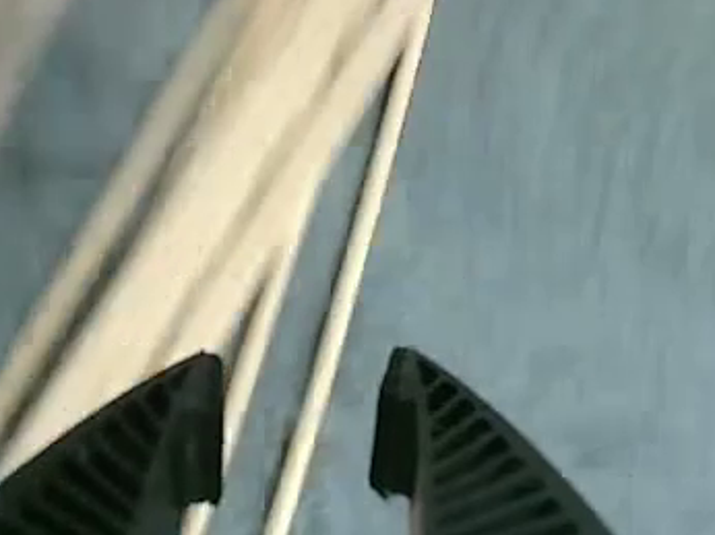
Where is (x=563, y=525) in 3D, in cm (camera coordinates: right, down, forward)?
(2.0, 2.6, 9.7)

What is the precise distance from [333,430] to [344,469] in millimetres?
10

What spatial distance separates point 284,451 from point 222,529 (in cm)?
2.5

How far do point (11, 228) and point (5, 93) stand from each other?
0.037 meters

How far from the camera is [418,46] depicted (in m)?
0.276

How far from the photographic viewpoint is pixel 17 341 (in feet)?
0.770

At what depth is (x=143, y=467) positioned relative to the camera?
0.341ft

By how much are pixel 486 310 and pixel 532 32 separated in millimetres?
88

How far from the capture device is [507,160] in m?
0.276

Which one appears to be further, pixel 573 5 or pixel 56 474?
pixel 573 5

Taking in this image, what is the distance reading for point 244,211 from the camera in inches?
9.90

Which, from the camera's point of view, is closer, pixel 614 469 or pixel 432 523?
pixel 432 523

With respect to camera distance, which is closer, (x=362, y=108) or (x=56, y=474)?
(x=56, y=474)

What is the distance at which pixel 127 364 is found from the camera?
0.786 feet

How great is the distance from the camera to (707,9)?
0.303m

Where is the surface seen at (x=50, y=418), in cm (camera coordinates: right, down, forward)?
(-7.8, 3.8, 23.3)

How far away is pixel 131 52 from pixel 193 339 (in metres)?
0.083

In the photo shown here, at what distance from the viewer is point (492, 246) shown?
0.270 meters

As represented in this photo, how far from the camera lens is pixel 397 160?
0.268 metres

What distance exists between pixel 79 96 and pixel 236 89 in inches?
1.71

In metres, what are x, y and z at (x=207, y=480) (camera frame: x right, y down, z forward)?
(-0.020, 0.028, 0.122)
